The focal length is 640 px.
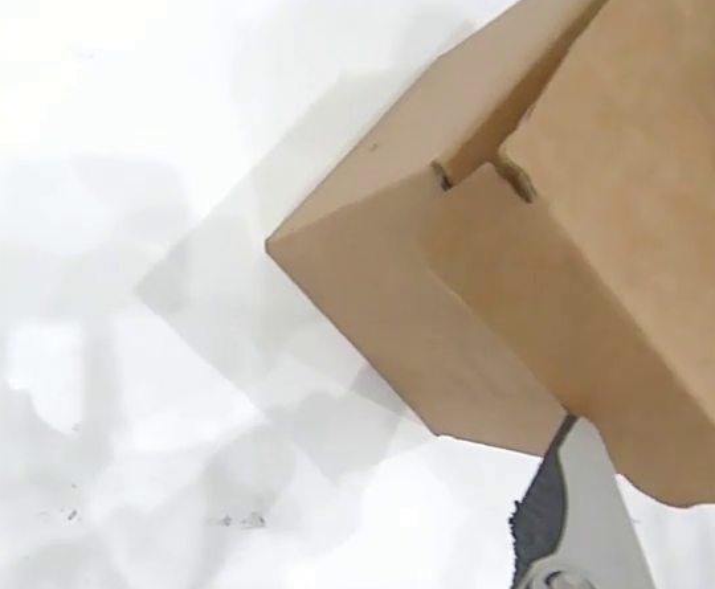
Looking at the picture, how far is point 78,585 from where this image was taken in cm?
14.6

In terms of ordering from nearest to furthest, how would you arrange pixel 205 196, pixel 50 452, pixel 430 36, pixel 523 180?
pixel 523 180 → pixel 50 452 → pixel 205 196 → pixel 430 36

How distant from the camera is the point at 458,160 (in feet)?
0.357

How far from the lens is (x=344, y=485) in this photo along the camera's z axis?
18.3 cm

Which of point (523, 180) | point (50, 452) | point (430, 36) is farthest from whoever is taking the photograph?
point (430, 36)

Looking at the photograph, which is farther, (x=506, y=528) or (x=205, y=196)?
(x=506, y=528)

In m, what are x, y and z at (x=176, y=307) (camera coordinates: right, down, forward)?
(-0.047, 0.003, 0.165)

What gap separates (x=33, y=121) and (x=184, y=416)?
8.4cm

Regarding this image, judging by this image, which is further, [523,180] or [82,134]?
[82,134]

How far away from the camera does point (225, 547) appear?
16.5cm

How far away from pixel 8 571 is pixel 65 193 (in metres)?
0.097

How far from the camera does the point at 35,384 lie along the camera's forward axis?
14.6 cm

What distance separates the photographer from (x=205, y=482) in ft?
0.539

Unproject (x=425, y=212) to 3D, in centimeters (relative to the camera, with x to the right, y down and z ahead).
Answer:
(1.1, -1.4, 11.6)

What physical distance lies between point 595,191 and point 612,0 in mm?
34

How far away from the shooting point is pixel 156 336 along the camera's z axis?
16.2 cm

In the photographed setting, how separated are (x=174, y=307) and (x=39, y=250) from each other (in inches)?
1.46

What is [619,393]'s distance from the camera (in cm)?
11.8

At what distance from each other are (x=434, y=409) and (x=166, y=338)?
0.254 ft

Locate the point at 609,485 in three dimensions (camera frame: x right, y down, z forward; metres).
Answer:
(0.039, 0.030, 0.104)

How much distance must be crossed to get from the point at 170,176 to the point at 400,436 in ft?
0.328

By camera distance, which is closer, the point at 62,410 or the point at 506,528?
the point at 62,410

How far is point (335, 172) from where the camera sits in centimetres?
18.2
